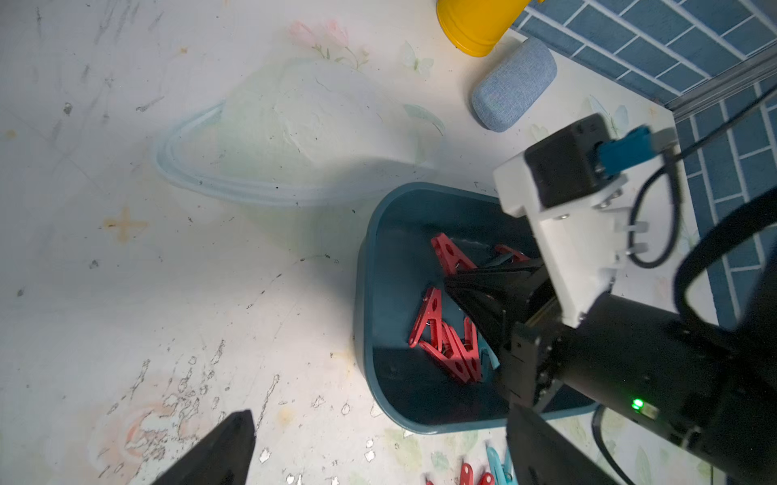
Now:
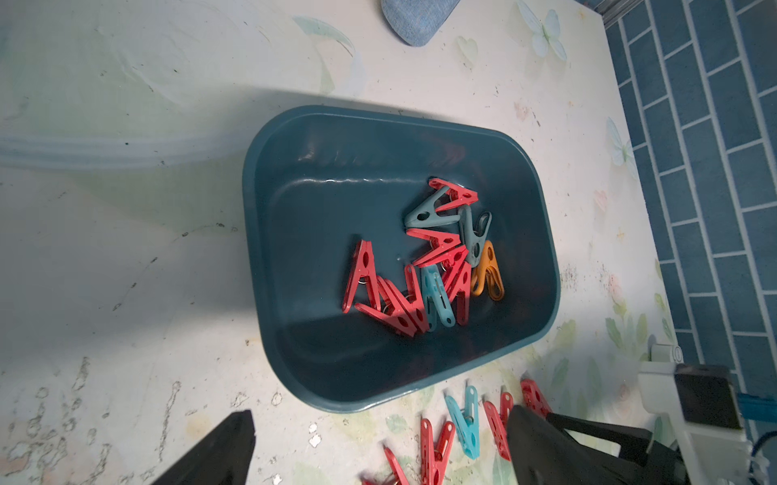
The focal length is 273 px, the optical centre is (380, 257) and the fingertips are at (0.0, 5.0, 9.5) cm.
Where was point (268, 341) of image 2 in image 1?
[368, 353]
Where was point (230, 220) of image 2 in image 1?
[334, 254]
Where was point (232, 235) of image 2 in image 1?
[334, 266]
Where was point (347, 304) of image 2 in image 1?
[413, 340]
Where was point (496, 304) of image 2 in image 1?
[543, 372]
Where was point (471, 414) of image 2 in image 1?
[510, 472]
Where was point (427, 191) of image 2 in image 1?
[493, 254]
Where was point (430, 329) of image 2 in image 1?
[482, 379]
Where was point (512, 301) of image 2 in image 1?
[560, 375]
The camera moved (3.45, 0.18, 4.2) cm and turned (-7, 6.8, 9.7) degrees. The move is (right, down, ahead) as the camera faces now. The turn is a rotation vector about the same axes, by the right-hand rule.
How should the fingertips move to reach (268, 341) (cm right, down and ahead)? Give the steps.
In image 1: (368, 353)
Lens distortion: small
Corrected for the turn = (368, 353) rotated by (7, -6.8, -9.7) degrees = (350, 321)
Shift in x = 350 - 268 = 82 px
Pixels from centre = 350 - 380 = -30 px
Depth = (focal length * move right - pixels from centre * move ahead) / shift = (273 * 3.45 - (-30) * 4.2) / 82 = (941.85 - (-126)) / 82 = 1067.85 / 82 = 13.0 cm
Right of the camera ~ -5.3 cm
Down from the camera ~ 3.7 cm
Offset = (right, down, depth) - fingertips = (-5.3, 3.7, 13.0) - (0.0, 5.0, 9.5) = (-5.3, -1.3, 3.5) cm
Between the fingers? no
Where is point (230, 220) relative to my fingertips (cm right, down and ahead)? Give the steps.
In image 1: (334, 254)
Lens distortion: small
Corrected for the turn = (334, 254) rotated by (7, -6.8, -9.7) degrees = (297, 231)
Shift in x = 297 - 230 = 67 px
Pixels from centre = 297 - 380 = -83 px
Depth = (focal length * move right - pixels from centre * move ahead) / shift = (273 * 3.45 - (-83) * 4.2) / 67 = (941.85 - (-348.6)) / 67 = 1290.45 / 67 = 19.3 cm
Right of the camera = (x - centre x) * depth / focal length = (230 - 380) * 19.3 / 273 = -10.6 cm
Down from the camera = (y - centre y) * depth / focal length = (220 - 257) * 19.3 / 273 = -2.6 cm
Offset = (right, down, depth) - fingertips = (-10.6, -2.6, 19.3) - (0.0, 5.0, 9.5) = (-10.6, -7.6, 9.8) cm
Between the fingers? no
